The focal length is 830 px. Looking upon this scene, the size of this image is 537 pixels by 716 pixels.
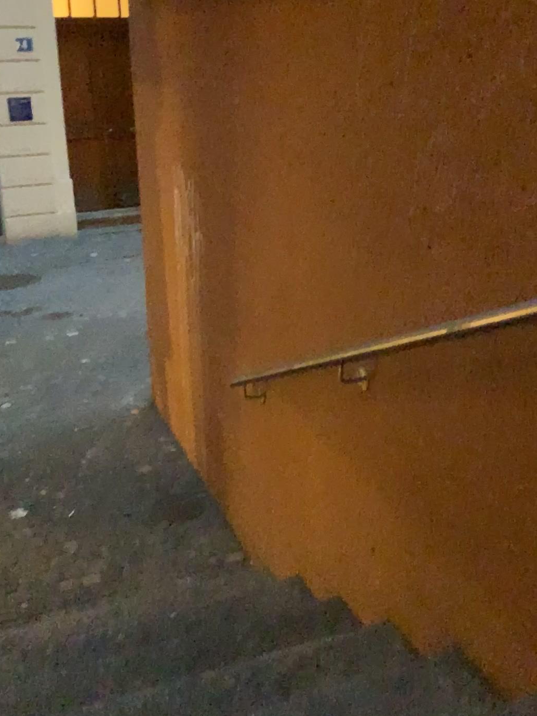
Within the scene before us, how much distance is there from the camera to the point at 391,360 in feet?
7.46

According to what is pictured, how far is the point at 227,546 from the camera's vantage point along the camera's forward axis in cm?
386

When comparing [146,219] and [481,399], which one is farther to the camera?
[146,219]

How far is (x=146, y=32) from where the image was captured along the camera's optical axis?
14.1 feet

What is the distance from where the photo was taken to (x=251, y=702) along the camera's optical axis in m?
2.04

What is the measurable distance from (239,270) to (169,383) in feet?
5.52

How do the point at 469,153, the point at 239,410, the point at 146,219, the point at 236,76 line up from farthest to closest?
the point at 146,219, the point at 239,410, the point at 236,76, the point at 469,153

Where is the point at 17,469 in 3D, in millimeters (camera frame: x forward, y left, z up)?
(4607, 1400, -621)

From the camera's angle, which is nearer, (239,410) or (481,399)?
(481,399)

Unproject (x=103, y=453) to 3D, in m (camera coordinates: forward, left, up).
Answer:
(4.77, 0.95, -0.55)

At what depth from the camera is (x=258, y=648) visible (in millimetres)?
2532

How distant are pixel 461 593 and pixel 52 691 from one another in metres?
1.22

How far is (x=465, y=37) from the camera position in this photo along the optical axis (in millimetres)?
1721

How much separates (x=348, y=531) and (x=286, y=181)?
1.17 metres

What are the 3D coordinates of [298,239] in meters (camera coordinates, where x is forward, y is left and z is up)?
(2.74, -0.10, 0.39)

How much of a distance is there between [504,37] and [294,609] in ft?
6.62

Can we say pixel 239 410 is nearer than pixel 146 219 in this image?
Yes

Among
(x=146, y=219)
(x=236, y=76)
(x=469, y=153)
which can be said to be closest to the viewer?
(x=469, y=153)

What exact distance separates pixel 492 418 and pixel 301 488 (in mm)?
1270

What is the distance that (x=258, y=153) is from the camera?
296 cm

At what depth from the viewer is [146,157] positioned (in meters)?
4.53

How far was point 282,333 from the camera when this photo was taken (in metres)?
2.98

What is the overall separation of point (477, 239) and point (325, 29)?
36.2 inches
